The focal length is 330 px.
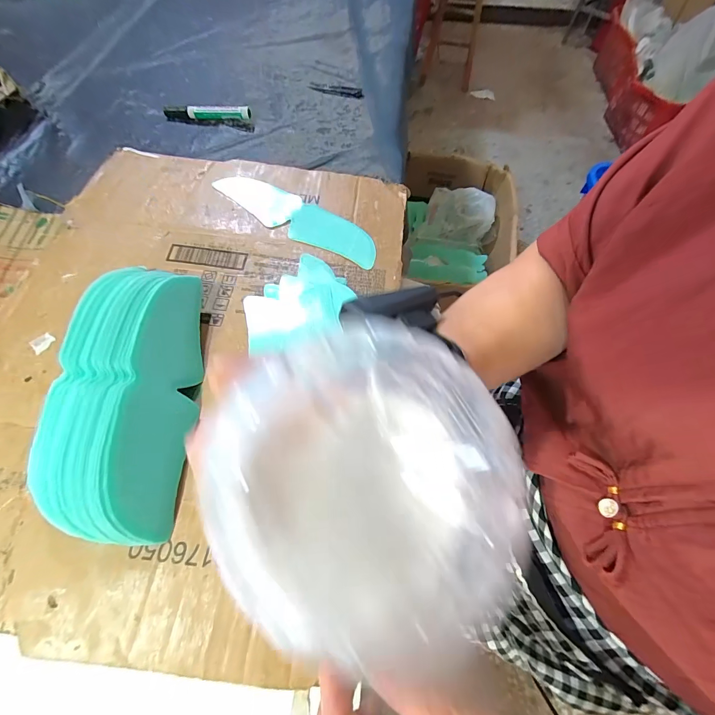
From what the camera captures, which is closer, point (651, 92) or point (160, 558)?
point (160, 558)

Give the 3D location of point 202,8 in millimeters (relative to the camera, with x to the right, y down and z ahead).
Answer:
(-333, -749, 708)

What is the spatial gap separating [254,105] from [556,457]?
25.28 inches

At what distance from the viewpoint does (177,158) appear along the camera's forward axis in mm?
469

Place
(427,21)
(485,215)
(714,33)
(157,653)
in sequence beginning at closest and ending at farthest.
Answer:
(157,653)
(485,215)
(714,33)
(427,21)

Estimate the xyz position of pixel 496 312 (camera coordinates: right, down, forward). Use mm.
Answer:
(99, -32, 236)

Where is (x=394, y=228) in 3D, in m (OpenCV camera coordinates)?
(0.047, -0.162, 0.416)

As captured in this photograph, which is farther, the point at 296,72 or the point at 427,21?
the point at 427,21

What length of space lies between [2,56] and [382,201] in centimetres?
77.4

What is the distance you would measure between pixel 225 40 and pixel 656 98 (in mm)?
1651

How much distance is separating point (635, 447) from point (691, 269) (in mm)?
93

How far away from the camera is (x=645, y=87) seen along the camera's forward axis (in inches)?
53.17

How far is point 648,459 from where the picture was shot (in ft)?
0.56

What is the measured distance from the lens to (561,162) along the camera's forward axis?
1535 millimetres

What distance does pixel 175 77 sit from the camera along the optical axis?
588 mm

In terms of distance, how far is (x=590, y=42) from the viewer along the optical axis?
6.226 ft

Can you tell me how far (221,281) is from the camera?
369 mm

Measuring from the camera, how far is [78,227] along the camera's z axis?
1.307ft

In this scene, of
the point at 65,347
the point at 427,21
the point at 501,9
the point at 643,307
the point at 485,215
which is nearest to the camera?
the point at 643,307

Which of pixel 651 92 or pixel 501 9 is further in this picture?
pixel 501 9

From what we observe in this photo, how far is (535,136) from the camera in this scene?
1640mm

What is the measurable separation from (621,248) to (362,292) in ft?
0.78

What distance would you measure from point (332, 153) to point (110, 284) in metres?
0.35
